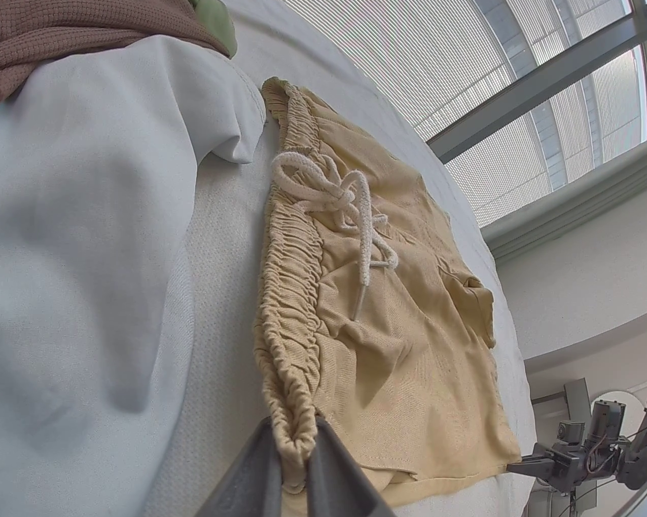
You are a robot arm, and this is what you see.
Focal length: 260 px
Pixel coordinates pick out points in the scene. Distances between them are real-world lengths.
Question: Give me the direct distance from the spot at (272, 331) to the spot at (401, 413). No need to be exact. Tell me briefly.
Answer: Around 12 centimeters, point to point.

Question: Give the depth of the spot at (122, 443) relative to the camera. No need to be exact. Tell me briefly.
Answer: 5 centimeters from the camera.

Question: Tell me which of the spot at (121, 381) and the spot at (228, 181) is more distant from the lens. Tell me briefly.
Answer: The spot at (228, 181) is more distant.

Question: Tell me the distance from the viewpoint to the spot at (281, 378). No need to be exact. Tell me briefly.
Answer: Depth: 8 centimeters.

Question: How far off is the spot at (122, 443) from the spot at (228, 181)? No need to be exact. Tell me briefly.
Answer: About 14 centimeters, straight-line.

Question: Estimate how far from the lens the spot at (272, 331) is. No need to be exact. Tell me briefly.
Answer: Roughly 9 centimeters.

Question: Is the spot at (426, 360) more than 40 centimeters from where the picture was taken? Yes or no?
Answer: No.

